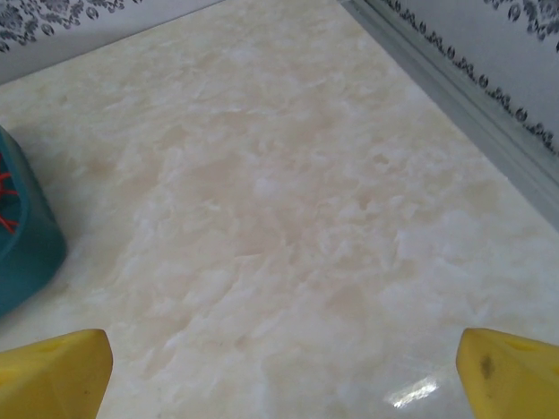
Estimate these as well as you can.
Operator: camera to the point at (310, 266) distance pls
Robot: 27.7 cm
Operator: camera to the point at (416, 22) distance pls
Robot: 46.3 cm
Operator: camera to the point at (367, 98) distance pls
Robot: 35.8 cm
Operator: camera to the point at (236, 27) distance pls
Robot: 45.7 cm
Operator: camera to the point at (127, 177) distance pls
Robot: 35.5 cm
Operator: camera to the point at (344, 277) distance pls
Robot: 26.8 cm
